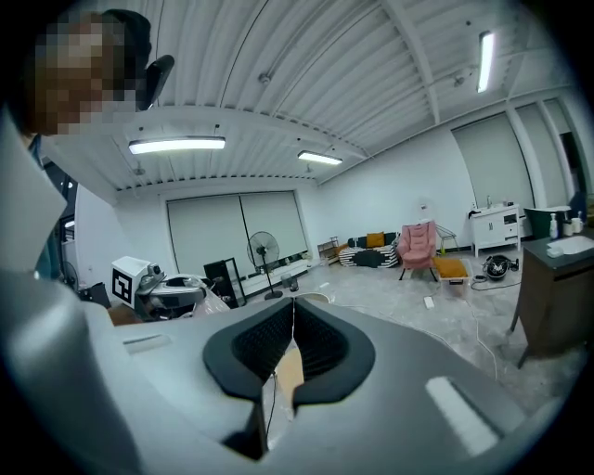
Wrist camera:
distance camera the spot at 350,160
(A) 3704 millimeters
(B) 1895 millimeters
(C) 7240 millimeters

A

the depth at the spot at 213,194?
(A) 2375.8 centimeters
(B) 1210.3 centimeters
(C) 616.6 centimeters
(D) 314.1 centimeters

D

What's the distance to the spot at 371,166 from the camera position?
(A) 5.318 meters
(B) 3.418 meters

B

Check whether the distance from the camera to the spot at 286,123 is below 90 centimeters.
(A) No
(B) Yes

A

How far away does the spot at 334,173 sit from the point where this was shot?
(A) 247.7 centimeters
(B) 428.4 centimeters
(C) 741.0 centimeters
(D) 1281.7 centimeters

B

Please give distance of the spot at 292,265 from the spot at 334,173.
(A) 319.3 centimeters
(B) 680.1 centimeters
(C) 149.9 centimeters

A

